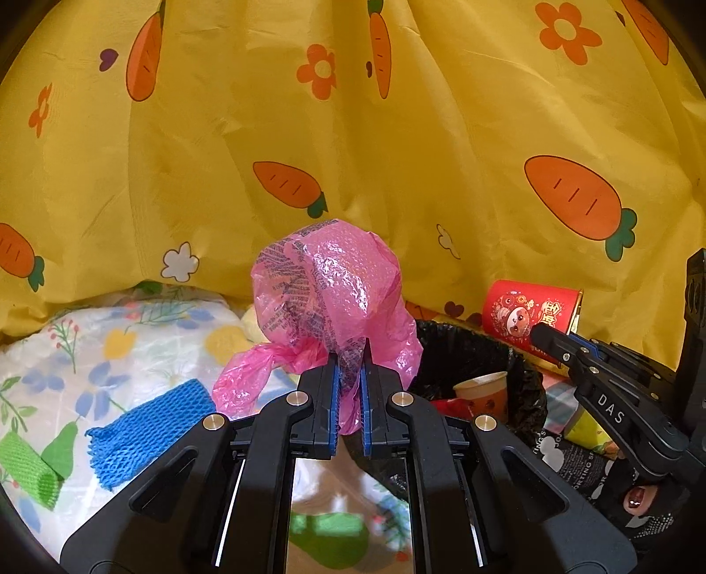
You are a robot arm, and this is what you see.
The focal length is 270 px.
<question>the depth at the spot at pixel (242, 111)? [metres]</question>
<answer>0.349 metres</answer>
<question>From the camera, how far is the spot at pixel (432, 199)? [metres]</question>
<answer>0.366 metres</answer>
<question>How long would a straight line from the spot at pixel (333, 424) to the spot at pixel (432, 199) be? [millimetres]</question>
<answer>358 millimetres</answer>
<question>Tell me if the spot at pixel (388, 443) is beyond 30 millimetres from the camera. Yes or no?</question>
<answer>yes</answer>
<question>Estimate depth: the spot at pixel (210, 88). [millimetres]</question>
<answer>310 millimetres</answer>
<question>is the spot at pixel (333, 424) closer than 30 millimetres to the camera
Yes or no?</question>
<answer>no</answer>
